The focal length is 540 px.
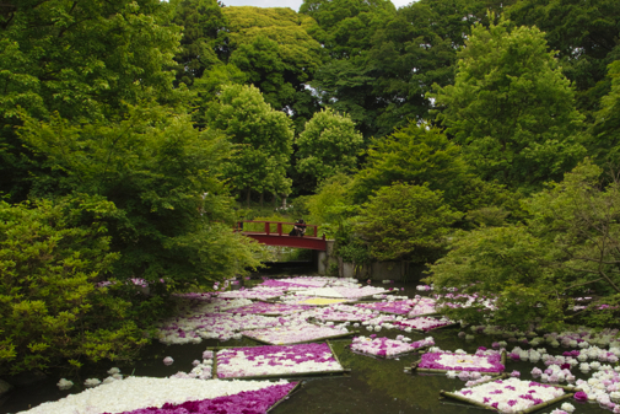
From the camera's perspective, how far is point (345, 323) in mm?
11586

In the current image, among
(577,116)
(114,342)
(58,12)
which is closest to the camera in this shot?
(114,342)

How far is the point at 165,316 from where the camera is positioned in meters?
12.4

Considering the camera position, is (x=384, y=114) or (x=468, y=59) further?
(x=384, y=114)

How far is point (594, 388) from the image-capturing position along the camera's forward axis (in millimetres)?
6255

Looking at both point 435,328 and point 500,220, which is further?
point 500,220

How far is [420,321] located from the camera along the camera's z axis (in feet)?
37.0

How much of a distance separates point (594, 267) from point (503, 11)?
28.5 metres

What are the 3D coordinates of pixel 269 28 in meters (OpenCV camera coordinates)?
(-2.75, -14.21, 46.89)

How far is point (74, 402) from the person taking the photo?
701cm

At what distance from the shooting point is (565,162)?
19825 mm

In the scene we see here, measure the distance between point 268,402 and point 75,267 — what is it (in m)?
3.63

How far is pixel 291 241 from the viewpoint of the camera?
75.0 ft

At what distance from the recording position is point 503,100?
22.1m

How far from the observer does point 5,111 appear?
1133cm

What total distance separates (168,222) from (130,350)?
258 cm

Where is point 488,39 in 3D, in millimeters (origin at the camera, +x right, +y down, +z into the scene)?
(8148, -7526, 24239)

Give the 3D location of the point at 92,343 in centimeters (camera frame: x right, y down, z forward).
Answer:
(-291, 192, 809)

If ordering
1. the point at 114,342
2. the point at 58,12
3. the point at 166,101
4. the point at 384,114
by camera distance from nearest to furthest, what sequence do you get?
the point at 114,342 → the point at 58,12 → the point at 166,101 → the point at 384,114

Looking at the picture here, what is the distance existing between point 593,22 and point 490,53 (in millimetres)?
9477

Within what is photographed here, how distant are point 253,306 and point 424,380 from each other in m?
7.37

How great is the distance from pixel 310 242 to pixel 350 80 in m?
22.1

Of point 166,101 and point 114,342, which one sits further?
point 166,101
